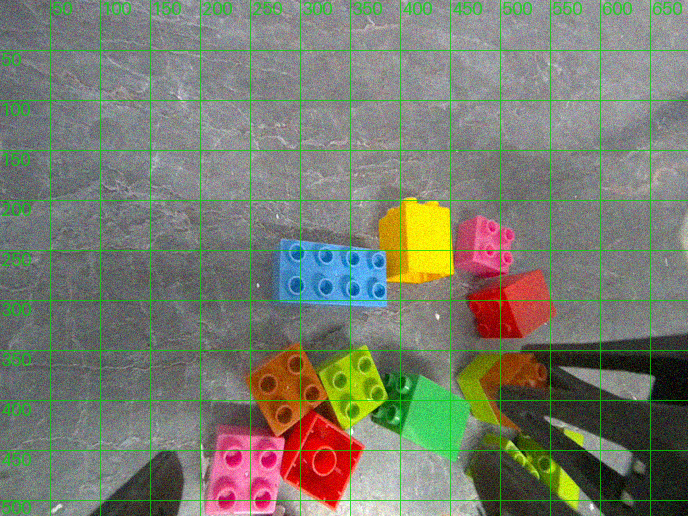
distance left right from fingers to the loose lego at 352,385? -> Should be 15mm right.
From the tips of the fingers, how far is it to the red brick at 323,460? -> The gap is 72mm.
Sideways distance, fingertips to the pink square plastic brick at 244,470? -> 37mm left, more or less.
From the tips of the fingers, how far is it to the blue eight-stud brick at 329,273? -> 98mm in a straight line.
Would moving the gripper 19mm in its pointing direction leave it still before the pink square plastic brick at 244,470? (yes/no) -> Yes
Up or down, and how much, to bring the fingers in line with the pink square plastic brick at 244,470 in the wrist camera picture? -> The pink square plastic brick at 244,470 is 48mm down.
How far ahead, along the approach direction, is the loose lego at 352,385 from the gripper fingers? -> That'd be 69mm.
